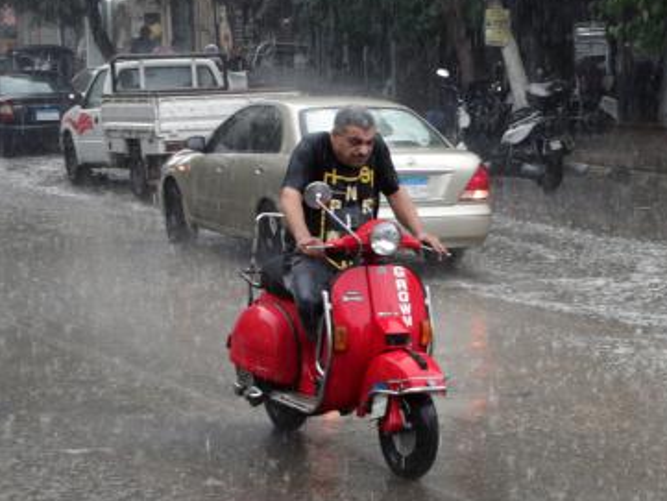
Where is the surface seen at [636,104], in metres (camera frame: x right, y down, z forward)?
(5.48, -2.64, 30.60)

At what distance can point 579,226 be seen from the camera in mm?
17735

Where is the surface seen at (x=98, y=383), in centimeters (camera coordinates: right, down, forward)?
(-134, 76, 976)

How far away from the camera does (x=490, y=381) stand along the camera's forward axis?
31.8ft

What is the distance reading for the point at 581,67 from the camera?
3194 centimetres

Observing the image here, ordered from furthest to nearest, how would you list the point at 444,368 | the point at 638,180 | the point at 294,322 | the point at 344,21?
the point at 344,21, the point at 638,180, the point at 444,368, the point at 294,322

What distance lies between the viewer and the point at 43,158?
28620 millimetres

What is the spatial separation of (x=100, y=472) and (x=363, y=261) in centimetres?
153

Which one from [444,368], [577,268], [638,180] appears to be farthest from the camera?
[638,180]

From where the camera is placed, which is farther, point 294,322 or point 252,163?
point 252,163

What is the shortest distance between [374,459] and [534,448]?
0.78 meters

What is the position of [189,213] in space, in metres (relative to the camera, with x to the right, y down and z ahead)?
(-1.36, -0.35, 16.07)

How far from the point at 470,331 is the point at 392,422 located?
4.07 metres

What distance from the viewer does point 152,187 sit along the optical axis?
21129mm

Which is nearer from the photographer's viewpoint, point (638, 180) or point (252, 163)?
point (252, 163)

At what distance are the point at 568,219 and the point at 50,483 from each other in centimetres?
1169

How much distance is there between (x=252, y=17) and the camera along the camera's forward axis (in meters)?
42.8

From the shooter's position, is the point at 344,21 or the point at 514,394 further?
the point at 344,21

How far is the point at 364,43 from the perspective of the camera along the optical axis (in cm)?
3451

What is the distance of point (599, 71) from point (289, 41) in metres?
10.5

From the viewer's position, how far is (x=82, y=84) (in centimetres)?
3016

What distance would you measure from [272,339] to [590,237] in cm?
907

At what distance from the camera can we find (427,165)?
1417cm
